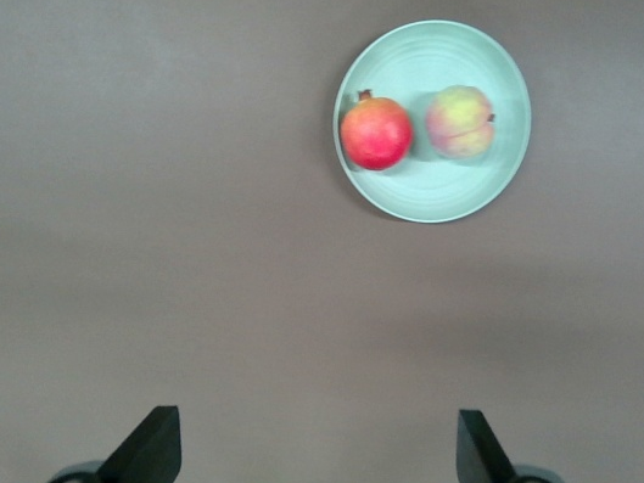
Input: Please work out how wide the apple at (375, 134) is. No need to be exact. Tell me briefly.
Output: The real width of the apple at (375, 134) is roughly 3 inches.
